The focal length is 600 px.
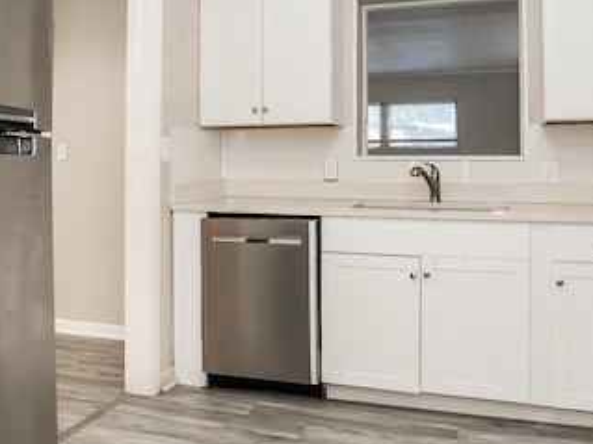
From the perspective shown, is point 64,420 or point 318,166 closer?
point 64,420

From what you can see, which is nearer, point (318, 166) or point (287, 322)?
point (287, 322)

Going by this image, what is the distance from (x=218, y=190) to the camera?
3647 millimetres

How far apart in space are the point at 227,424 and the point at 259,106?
5.28 feet

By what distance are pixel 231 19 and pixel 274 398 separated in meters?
2.01

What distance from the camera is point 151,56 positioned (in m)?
2.93

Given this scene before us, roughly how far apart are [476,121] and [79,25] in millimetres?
2648

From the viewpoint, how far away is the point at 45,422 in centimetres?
132

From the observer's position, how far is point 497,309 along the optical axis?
268 centimetres

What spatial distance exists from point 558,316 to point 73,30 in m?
3.38

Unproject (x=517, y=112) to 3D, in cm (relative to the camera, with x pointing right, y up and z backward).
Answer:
(119, 60, -319)

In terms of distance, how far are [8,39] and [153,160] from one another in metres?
1.84

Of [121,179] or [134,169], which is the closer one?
[134,169]

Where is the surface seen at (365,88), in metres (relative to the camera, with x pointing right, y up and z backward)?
(0.40, 0.79, -3.46)

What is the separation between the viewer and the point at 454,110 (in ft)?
10.9

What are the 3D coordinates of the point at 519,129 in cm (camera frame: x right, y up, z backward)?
(120, 50, -318)

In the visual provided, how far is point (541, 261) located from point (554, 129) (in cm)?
86

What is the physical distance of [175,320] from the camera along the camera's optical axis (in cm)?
317

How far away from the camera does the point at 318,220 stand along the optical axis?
2879 millimetres

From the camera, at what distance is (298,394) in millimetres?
3039

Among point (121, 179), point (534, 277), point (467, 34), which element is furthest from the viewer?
point (121, 179)

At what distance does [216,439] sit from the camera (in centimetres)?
260

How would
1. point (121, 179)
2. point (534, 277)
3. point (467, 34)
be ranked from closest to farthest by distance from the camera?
point (534, 277)
point (467, 34)
point (121, 179)
